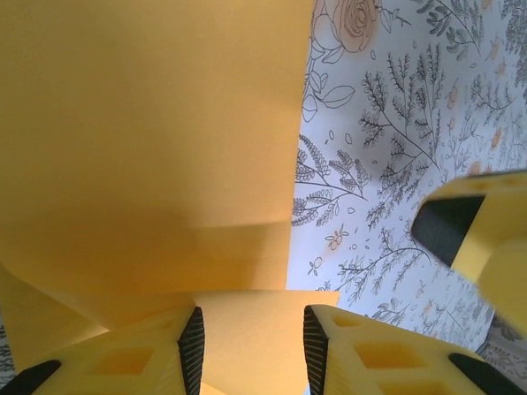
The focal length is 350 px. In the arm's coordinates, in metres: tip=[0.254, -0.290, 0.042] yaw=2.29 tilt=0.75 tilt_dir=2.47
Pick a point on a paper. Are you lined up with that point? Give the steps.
Paper: at (138, 132)
Going straight down, the gripper lands at: (197, 280)
Gap right in the image ≈ -0.015 m
Gap up in the image ≈ 0.050 m
Image right, in the arm's axes = (cos(yaw), sin(yaw)) = (cos(2.29), sin(2.29)) = (-0.659, 0.752)
Image up, in the arm's axes = (-sin(yaw), cos(yaw)) = (-0.752, -0.659)
Move = gap right * image right + gap up * image up = -0.015 * (-0.659, 0.752) + 0.050 * (-0.752, -0.659) = (-0.028, -0.044) m
New position = tip + move = (0.254, -0.290) + (-0.028, -0.044) = (0.226, -0.334) m
Distance to move = sqrt((-0.028)^2 + (-0.044)^2) = 0.052 m
Lined up (within 0.02 m)? 0.052 >= 0.02, so no
